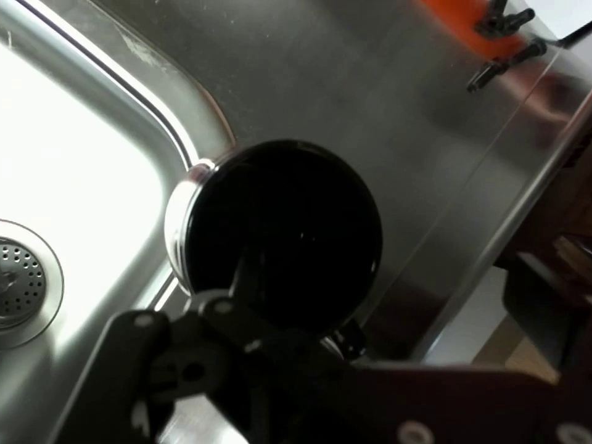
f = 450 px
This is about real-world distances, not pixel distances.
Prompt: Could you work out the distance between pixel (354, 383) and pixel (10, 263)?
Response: Around 16.0 in

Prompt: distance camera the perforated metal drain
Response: Around 15.5 in

